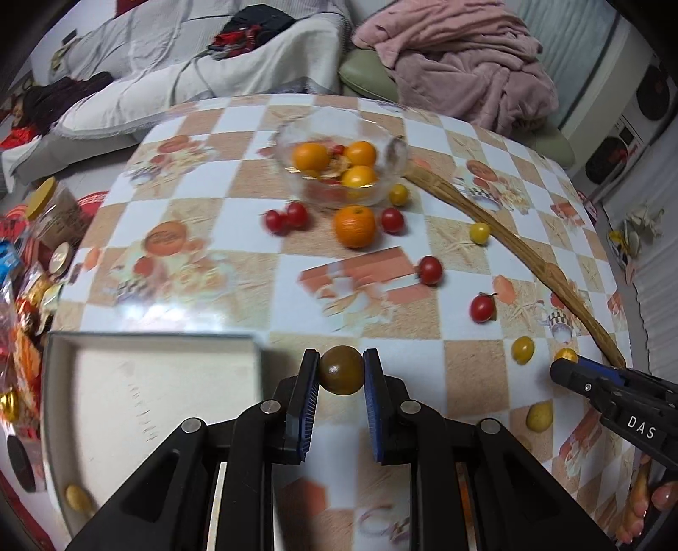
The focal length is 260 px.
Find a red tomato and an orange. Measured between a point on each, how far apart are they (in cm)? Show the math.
Red tomato: pixel (392, 218), depth ≈ 21.7 cm
Orange: pixel (354, 222), depth ≈ 19.7 cm
Difference in the image plane ≈ 3.5 cm
Depth difference = 21.7 − 19.7 = 2.0 cm
Total distance = √(difference in the image plane² + depth difference²) = √(3.5² + 2.0²) = 4.0 cm
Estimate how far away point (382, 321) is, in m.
0.20
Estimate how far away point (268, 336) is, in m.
0.18
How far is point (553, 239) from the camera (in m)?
0.27
